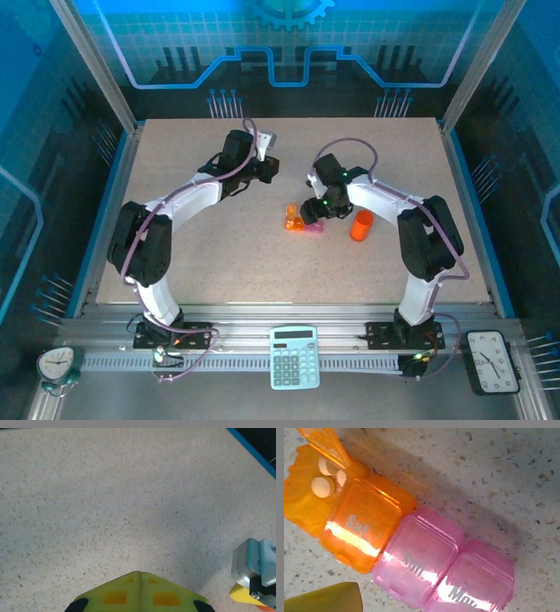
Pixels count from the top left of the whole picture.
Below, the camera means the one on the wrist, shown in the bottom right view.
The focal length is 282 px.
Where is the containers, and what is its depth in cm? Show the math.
Pixel: (409, 560)
Edge pixels: (333, 554), (390, 481)
Size in the image = √((390 - 333)² + (554 - 481)²) = 93 px
True size ≈ 4.3 cm
Distance = focal length · true size / size in the image = 282 · 4.3 / 93 = 13.0 cm
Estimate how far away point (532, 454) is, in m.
0.127
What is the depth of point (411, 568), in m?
0.123
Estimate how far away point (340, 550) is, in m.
0.128
